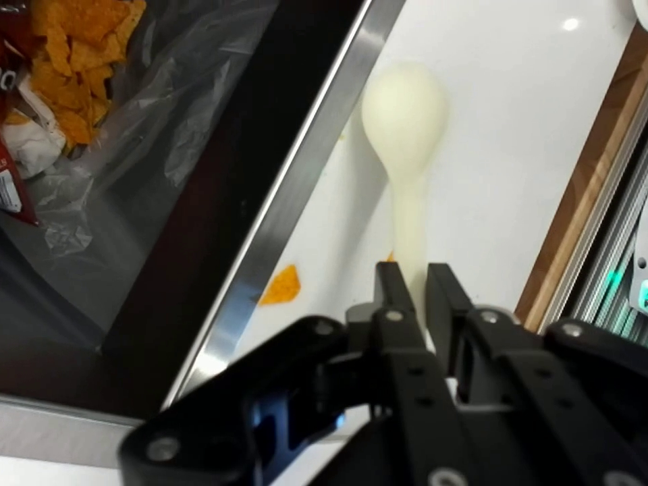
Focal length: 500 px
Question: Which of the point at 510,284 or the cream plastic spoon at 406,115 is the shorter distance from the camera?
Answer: cream plastic spoon at 406,115

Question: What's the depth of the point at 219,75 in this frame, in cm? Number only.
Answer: 38.5

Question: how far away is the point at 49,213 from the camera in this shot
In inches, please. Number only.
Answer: 15.8

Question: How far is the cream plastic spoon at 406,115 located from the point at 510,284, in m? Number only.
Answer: 0.182

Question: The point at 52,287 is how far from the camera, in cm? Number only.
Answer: 39.6

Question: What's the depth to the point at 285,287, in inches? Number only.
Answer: 8.3

